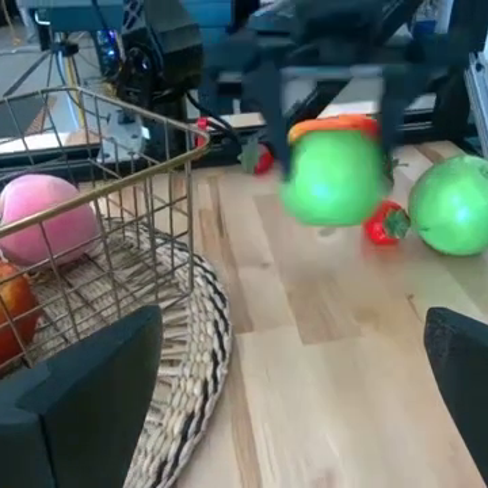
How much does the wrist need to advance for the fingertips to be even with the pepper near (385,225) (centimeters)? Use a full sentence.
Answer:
The approach-axis offset between the TCP and the pepper near (385,225) is 26.2 cm.
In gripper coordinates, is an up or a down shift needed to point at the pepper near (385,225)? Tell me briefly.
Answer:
The gripper should go down.
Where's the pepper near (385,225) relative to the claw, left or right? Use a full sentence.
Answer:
Horizontally, the pepper near (385,225) is offset from the gripper to the right.
